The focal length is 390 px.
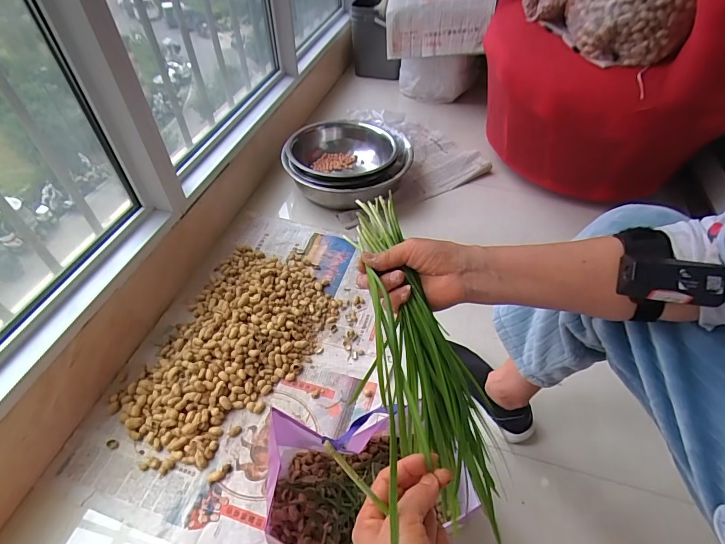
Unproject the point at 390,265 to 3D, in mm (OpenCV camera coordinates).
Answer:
(28, -7, 391)

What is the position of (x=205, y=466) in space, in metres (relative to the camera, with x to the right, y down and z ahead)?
(-0.278, 0.345, 0.700)

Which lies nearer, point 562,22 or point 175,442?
point 175,442

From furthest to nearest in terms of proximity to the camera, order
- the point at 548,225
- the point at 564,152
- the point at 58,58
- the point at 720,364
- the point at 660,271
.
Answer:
the point at 548,225 → the point at 564,152 → the point at 58,58 → the point at 720,364 → the point at 660,271

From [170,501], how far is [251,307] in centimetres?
38.0

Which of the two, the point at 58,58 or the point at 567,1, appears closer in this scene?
the point at 58,58

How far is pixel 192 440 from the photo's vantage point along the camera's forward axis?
2.335 feet

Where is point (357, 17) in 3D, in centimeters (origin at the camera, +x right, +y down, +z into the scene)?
(-2.2, -107.3, 166.2)

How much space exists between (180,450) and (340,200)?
0.69 metres

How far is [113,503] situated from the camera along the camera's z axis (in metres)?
0.67

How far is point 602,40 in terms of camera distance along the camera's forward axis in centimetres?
92.1

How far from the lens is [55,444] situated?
716 millimetres

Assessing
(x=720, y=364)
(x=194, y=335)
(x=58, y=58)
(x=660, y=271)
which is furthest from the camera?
(x=194, y=335)

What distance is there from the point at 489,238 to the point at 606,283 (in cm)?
91.1

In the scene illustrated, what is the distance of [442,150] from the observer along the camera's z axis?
1399 mm

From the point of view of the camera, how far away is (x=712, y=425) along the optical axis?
0.36 m

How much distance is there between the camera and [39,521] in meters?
0.66

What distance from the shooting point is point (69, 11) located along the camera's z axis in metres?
0.60

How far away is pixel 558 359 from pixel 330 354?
0.46 meters

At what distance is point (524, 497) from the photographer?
0.68 m

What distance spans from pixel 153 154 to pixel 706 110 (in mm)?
1220

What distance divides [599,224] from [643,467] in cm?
54.8

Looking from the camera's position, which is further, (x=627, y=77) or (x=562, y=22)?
(x=562, y=22)
